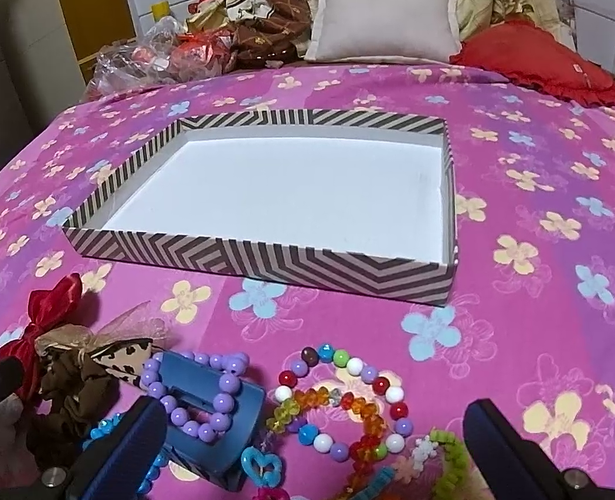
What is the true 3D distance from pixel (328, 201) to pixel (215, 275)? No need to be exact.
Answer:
The 3D distance between pixel (328, 201) and pixel (215, 275) comes to 12 cm.
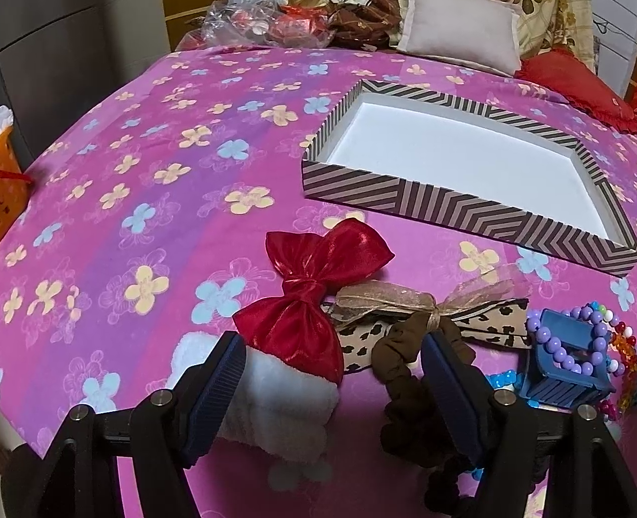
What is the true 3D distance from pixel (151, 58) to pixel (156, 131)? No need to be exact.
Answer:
The 3D distance between pixel (151, 58) and pixel (156, 131) comes to 130 cm.
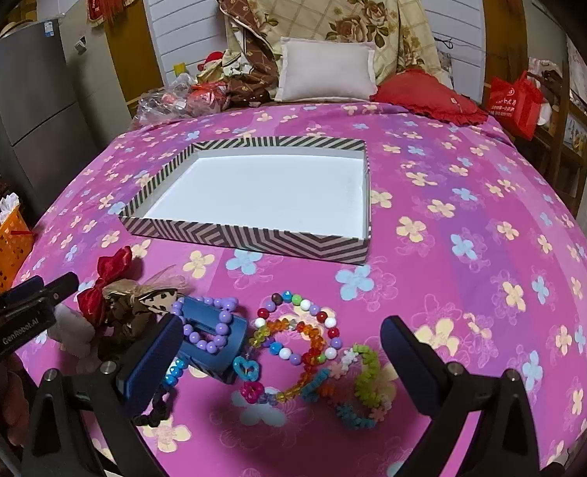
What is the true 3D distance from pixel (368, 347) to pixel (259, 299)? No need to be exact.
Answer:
The 3D distance between pixel (368, 347) and pixel (259, 299) comes to 11 cm.
